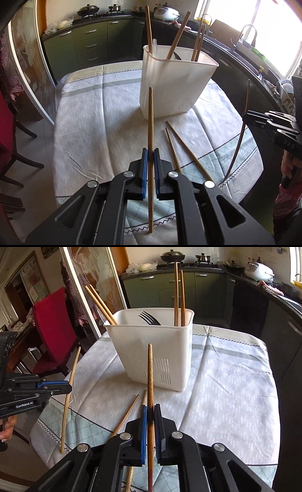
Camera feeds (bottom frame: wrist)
What's the depth of the red chair at (50, 324) in this frame in inches? Leave out the unit. 30.2
So how far away from us is the pale patterned cloth at (226, 385) in this picture in inches? Leave out the unit. 9.7
depth check: the holder at (164, 349) vs pixel (193, 382), which is farther pixel (193, 382)
Now determine: pixel (137, 313) or pixel (188, 280), which is farther from the camera? pixel (188, 280)
